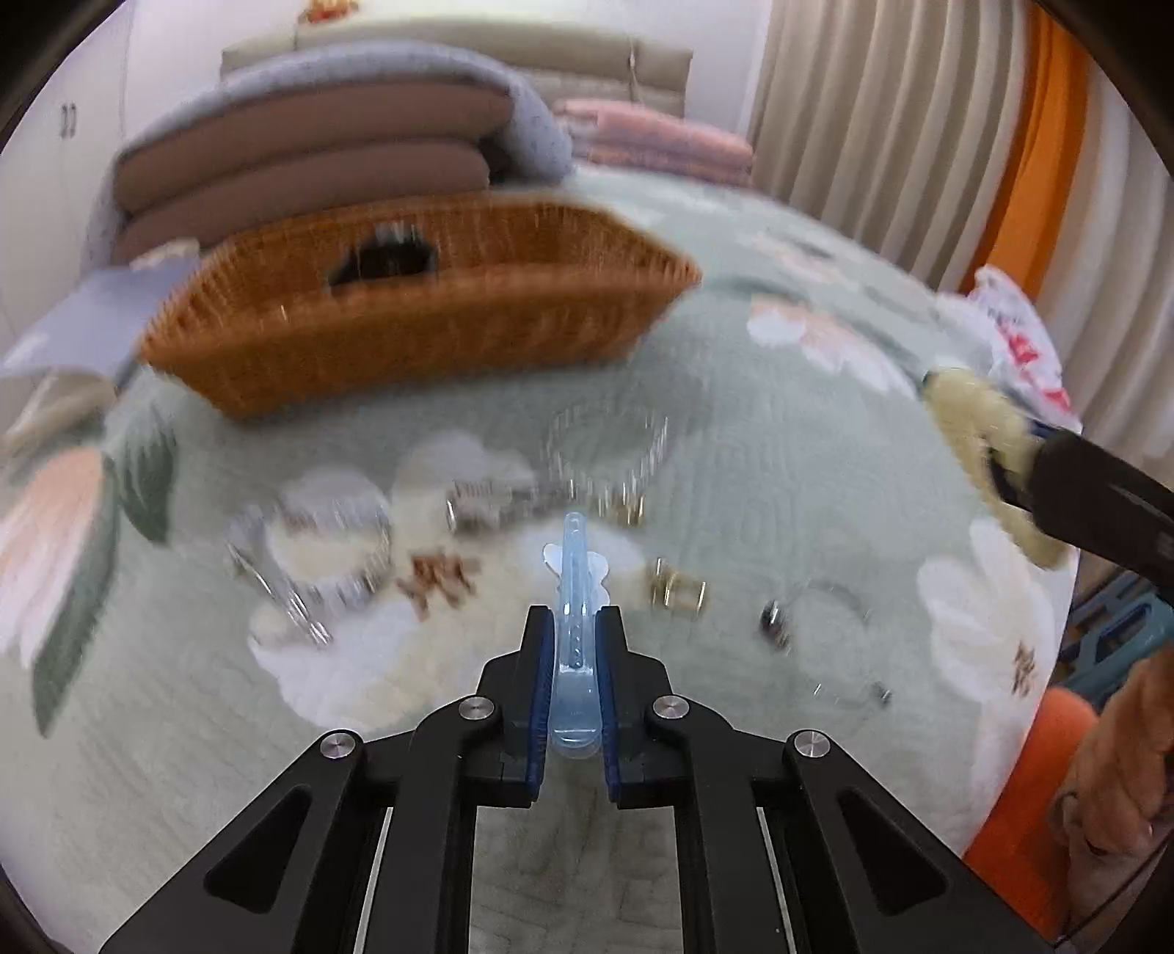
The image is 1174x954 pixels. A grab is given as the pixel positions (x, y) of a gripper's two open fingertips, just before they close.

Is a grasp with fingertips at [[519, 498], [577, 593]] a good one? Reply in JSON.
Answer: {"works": false, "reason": "slips"}

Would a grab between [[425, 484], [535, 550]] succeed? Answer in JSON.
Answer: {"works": true}

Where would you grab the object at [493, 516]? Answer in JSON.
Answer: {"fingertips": [[455, 478], [508, 547]]}

